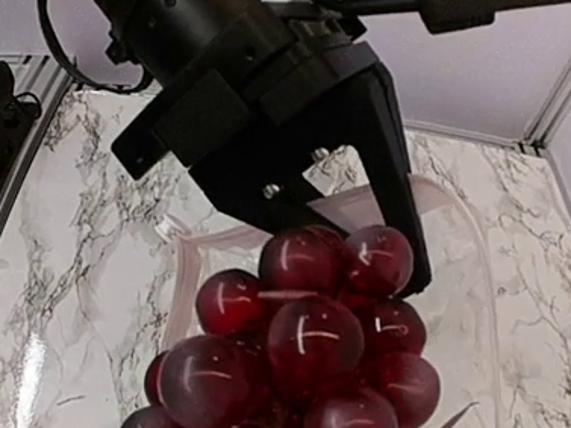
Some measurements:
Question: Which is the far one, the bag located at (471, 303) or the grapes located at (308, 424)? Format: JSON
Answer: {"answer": "bag"}

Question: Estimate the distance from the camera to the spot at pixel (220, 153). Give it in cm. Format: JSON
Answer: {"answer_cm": 16.2}

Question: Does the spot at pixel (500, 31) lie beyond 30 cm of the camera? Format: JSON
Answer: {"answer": true}

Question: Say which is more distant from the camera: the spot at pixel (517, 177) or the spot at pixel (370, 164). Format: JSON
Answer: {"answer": "spot at pixel (517, 177)"}

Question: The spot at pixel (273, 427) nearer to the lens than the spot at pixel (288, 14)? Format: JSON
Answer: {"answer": true}

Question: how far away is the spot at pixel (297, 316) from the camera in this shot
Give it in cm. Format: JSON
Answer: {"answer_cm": 10.4}

